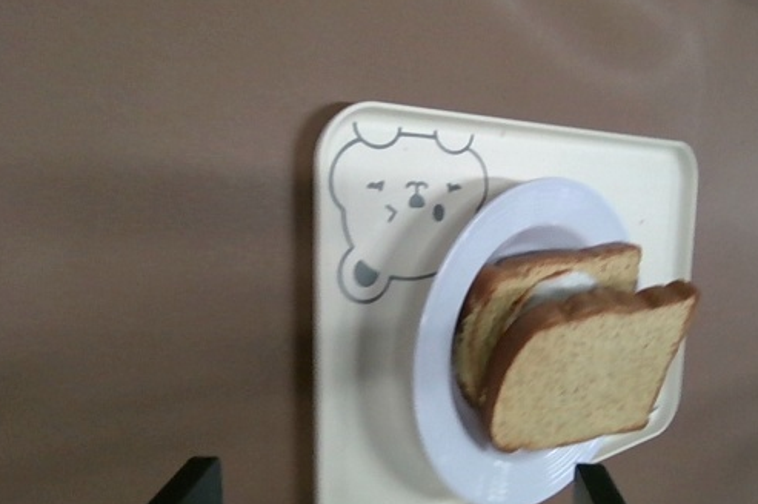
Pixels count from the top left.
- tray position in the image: 386,461
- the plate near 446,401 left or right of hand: right
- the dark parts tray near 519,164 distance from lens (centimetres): Not visible.
